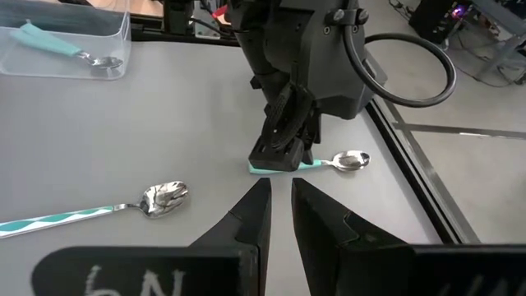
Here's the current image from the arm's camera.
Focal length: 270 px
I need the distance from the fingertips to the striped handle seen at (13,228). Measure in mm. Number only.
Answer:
309
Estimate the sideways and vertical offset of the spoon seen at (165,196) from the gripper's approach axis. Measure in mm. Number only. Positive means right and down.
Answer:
(-122, 108)
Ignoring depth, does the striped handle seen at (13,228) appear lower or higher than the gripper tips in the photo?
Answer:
lower
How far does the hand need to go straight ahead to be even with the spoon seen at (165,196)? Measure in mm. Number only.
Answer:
172
